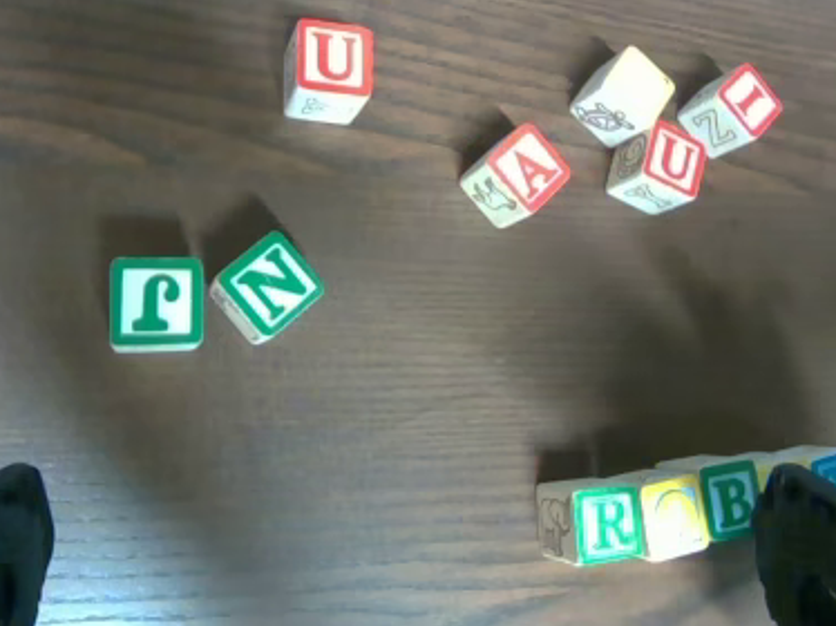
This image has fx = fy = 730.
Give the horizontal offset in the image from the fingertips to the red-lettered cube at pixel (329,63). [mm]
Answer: 26 millimetres left.
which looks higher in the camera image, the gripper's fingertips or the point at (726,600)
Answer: The gripper's fingertips.
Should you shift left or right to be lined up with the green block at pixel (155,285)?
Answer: Left.
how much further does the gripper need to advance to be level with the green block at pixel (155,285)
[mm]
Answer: 147 millimetres.
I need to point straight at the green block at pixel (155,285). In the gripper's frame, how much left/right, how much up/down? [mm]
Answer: 82 millimetres left, then 48 millimetres down.
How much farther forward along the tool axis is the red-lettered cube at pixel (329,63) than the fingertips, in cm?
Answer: 21.9 centimetres.
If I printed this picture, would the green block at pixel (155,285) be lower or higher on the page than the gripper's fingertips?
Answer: Higher.
